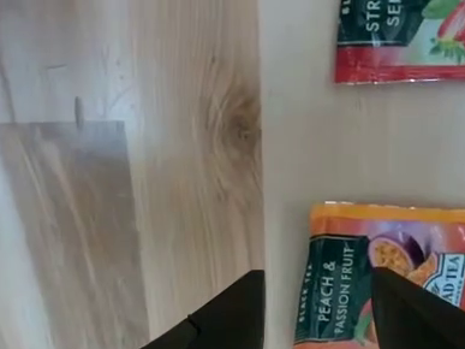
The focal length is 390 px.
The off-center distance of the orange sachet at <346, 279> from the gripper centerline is 1.2 cm to the right.
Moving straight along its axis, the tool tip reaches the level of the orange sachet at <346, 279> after 3.2 cm.
